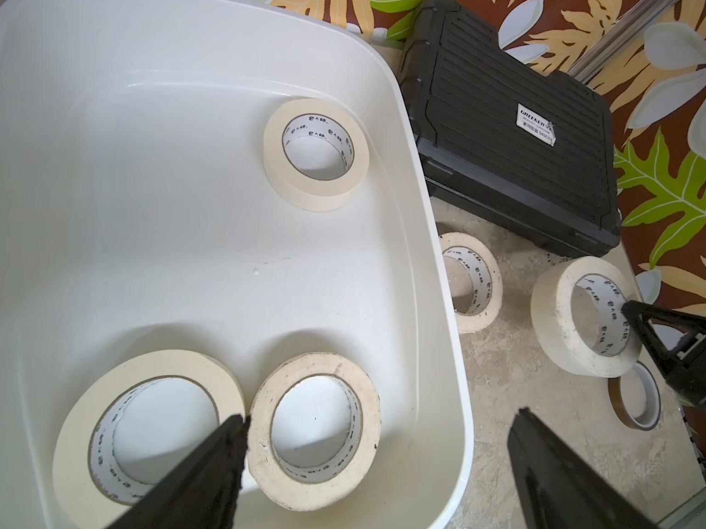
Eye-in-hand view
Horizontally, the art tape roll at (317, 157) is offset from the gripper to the left.
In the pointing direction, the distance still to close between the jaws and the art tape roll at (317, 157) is 33.0 cm.
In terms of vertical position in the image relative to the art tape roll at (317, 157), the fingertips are further down.
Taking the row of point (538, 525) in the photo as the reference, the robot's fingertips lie above it.
